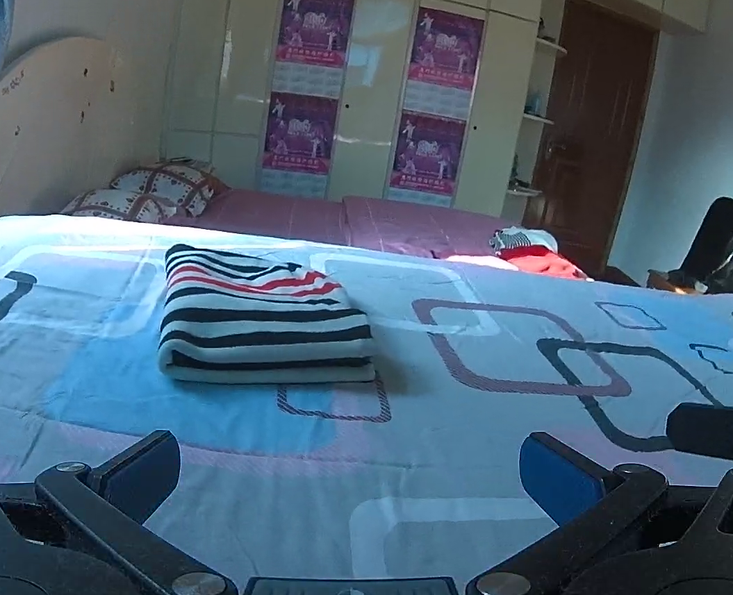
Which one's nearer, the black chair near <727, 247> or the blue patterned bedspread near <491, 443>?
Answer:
The blue patterned bedspread is in front.
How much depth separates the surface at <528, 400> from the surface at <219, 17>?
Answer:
It's 6.8 ft farther away.
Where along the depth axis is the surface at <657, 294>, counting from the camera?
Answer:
Its depth is about 3.4 ft.
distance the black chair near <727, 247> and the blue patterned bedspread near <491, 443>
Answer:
Roughly 9.8 ft.
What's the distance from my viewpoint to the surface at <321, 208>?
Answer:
7.9 ft.
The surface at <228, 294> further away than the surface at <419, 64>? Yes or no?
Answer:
no
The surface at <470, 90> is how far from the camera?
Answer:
Approximately 9.6 ft.
